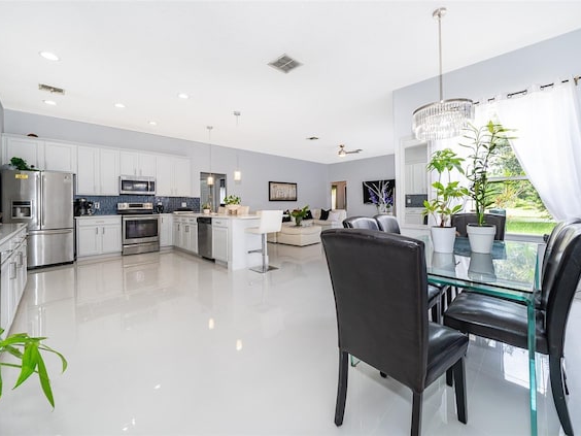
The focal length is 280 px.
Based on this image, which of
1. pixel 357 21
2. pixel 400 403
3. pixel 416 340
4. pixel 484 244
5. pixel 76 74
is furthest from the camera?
pixel 76 74

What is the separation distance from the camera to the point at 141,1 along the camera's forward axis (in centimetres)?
230

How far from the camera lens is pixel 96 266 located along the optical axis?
4.87m

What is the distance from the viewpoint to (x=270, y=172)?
362 inches

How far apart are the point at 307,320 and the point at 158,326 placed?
4.61ft

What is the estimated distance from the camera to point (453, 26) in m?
2.65

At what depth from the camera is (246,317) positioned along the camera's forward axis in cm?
277

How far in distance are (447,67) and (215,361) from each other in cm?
398

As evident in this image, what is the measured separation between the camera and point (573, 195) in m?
2.76

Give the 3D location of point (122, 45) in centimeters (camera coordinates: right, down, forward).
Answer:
(-176, -179, 288)

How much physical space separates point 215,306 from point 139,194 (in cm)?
414

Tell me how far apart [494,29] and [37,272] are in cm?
677

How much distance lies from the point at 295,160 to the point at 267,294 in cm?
722

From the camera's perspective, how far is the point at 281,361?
203 centimetres

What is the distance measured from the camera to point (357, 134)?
263 inches

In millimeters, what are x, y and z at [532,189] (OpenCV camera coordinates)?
(2694, -321, 3183)

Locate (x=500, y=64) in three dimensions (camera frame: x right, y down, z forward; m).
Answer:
(2.35, -1.72, 3.20)

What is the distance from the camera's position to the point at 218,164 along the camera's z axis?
7.74m

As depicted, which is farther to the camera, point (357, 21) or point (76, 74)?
point (76, 74)

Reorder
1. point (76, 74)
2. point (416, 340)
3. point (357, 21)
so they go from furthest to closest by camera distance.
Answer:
point (76, 74)
point (357, 21)
point (416, 340)

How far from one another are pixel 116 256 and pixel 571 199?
7.02 meters

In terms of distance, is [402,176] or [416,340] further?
[402,176]
